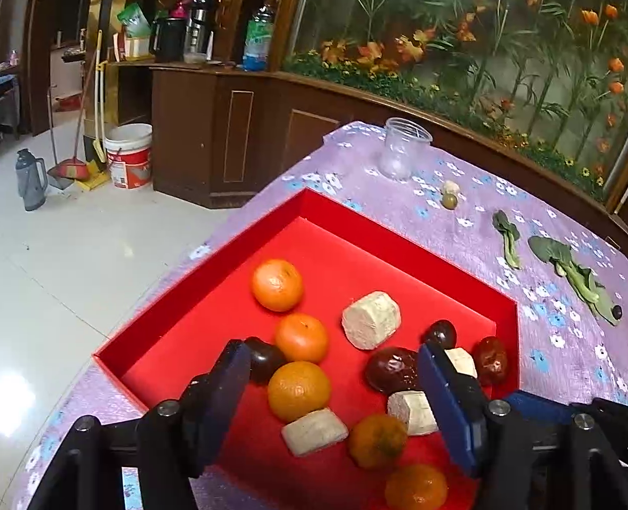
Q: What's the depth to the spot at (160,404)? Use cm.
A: 7.2 cm
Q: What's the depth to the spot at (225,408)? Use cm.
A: 8.6 cm
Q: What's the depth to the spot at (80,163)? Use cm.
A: 154.5 cm
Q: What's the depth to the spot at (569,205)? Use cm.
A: 110.0 cm
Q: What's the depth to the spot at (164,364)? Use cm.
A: 16.5 cm
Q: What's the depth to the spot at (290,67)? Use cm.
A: 124.9 cm
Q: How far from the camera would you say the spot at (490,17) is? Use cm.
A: 85.3 cm
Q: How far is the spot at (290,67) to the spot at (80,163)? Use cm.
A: 146.8 cm
